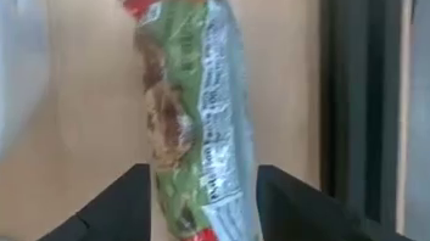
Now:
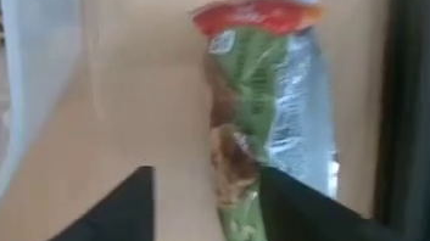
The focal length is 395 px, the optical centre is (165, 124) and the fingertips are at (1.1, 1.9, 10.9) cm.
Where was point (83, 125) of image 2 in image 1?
[48, 146]
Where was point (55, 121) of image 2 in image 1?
[23, 142]
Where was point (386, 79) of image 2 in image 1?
[323, 100]
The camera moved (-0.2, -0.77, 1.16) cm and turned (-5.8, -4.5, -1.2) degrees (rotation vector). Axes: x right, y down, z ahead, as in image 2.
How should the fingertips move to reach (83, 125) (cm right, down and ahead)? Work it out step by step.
Match in image 1: (48, 146)
Lens distortion: small
With the camera's turn undone = (48, 146) rotated by (5.8, 4.5, 1.2) degrees = (81, 104)
Parallax in y = 104 - 125 = -21 px
Pixels from centre = 104 - 124 = -20 px
Depth = (focal length * move down - pixels from centre * move ahead) / parallax = (395 * (-0.77) - (-20) * 1.16) / (-21) = (-304.15 - (-23.2)) / (-21) = -280.95 / (-21) = 13.4 cm
Right of the camera = (x - centre x) * depth / focal length = (83 - 165) * 13.4 / 395 = -2.8 cm
Down from the camera = (y - centre y) * depth / focal length = (125 - 124) * 13.4 / 395 = 0.0 cm
From the fingertips = (right, down, depth) - fingertips = (-2.8, 0.0, 13.4) - (1.1, 1.9, 10.9) = (-3.9, -1.9, 2.5) cm
Between the fingers? no
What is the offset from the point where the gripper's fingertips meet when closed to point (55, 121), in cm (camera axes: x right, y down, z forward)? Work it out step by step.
Match in image 1: (23, 142)
Lens distortion: small
With the camera's turn undone = (23, 142) rotated by (5.8, 4.5, 1.2) degrees = (57, 99)
Parallax in y = 99 - 121 = -22 px
Pixels from centre = 99 - 124 = -25 px
Depth = (focal length * move down - pixels from centre * move ahead) / parallax = (395 * (-0.77) - (-25) * 1.16) / (-22) = (-304.15 - (-29)) / (-22) = -275.15 / (-22) = 12.5 cm
Right of the camera = (x - centre x) * depth / focal length = (55 - 165) * 12.5 / 395 = -3.5 cm
Down from the camera = (y - centre y) * depth / focal length = (121 - 124) * 12.5 / 395 = -0.1 cm
From the fingertips = (right, down, depth) - fingertips = (-3.5, -0.1, 12.5) - (1.1, 1.9, 10.9) = (-4.6, -2.0, 1.6) cm
Between the fingers? no
